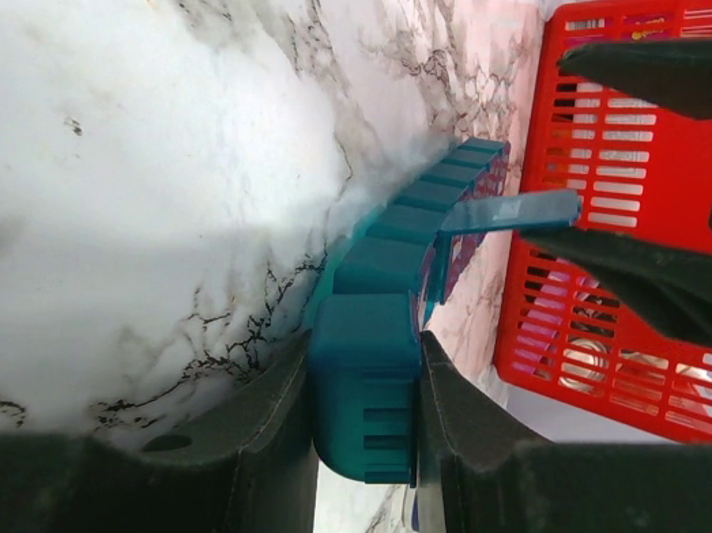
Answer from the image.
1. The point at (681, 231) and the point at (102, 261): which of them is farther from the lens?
The point at (681, 231)
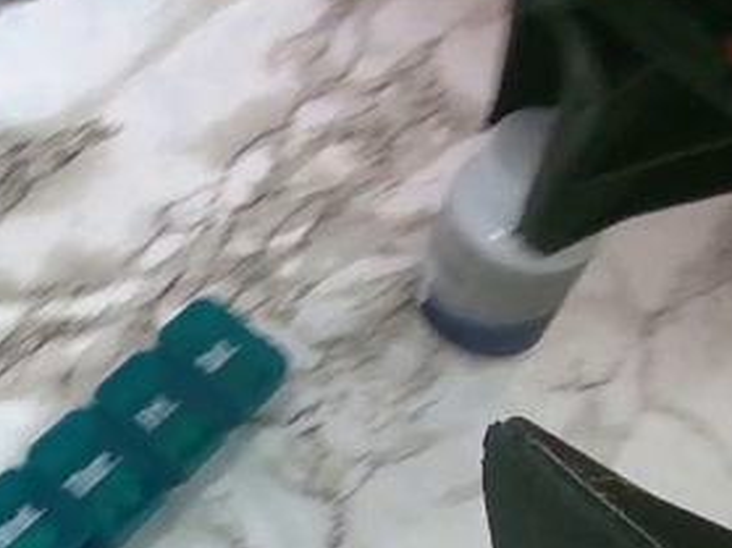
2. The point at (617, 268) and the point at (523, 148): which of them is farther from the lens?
The point at (617, 268)
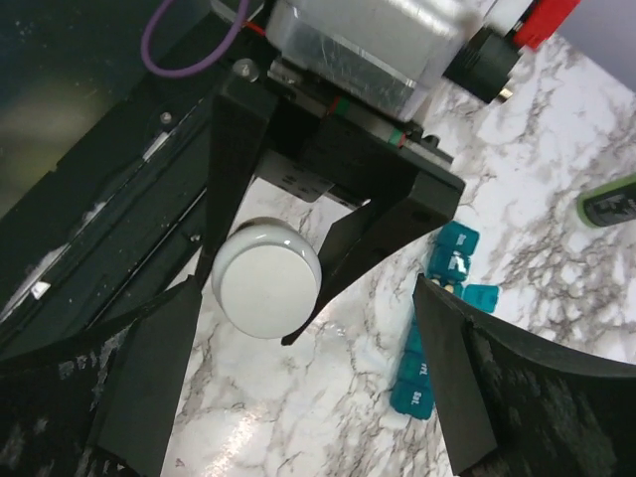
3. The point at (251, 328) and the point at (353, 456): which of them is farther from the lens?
The point at (353, 456)
